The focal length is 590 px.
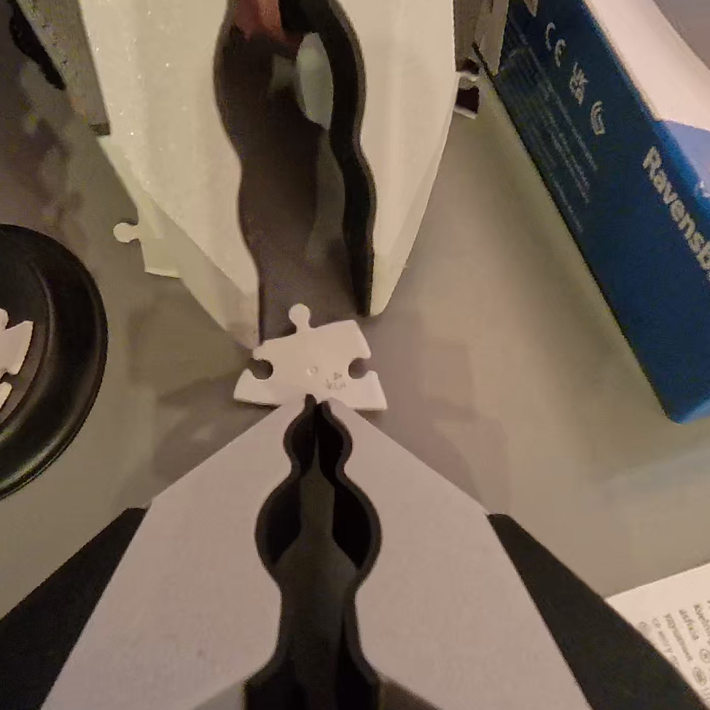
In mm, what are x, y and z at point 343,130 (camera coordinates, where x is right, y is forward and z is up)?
(-4, 141, 46)

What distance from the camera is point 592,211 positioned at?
15.5 centimetres

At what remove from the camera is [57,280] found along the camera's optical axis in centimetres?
16.9

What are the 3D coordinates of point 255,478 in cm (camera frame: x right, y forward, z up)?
(-1.8, 9.9, -2.3)

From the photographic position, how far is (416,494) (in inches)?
3.84

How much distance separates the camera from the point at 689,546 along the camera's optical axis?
13.5 centimetres

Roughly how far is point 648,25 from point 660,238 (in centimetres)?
4.0

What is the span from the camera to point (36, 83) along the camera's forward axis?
0.211m

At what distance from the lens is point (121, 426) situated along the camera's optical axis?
158mm

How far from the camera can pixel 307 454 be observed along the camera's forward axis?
0.125m

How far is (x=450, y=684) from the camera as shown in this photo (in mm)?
64

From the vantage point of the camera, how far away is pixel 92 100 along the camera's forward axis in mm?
116

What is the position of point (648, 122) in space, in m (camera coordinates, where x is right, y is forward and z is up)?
(0.054, 0.125, 0.041)
